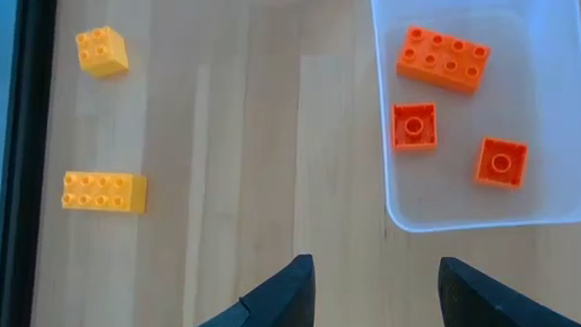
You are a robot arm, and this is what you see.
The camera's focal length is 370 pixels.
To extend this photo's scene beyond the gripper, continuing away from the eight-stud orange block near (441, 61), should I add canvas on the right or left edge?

left

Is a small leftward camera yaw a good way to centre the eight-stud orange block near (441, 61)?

no

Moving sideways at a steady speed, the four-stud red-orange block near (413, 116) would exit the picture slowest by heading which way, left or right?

left

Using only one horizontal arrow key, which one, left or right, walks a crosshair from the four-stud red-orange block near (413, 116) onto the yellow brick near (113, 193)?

left

